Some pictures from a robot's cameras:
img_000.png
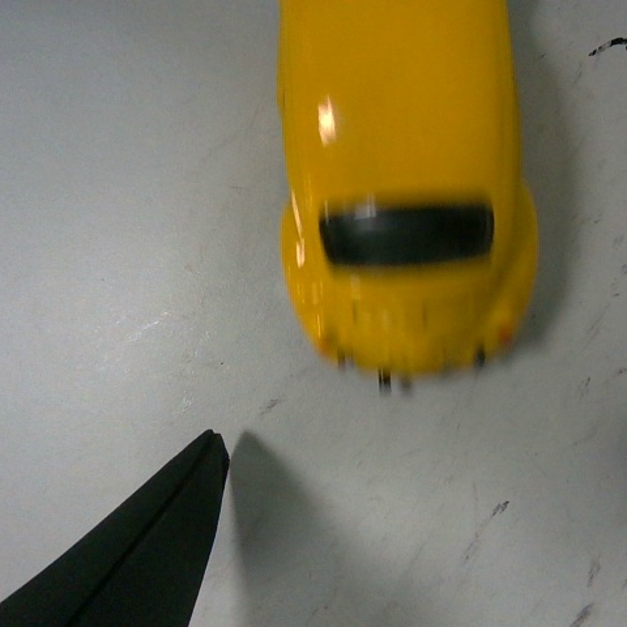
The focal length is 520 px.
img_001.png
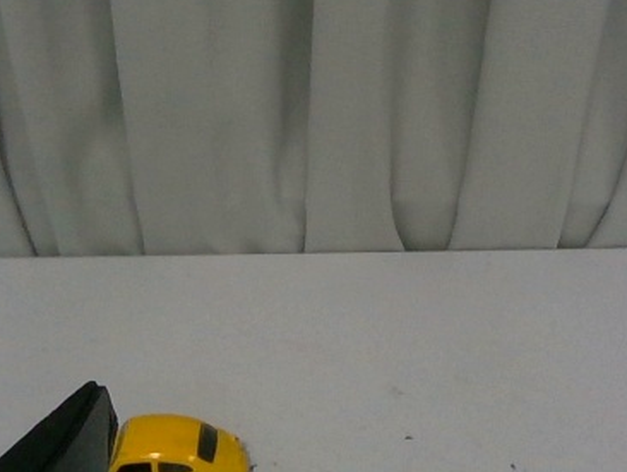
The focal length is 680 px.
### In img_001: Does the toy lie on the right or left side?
Left.

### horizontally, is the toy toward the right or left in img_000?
Right.

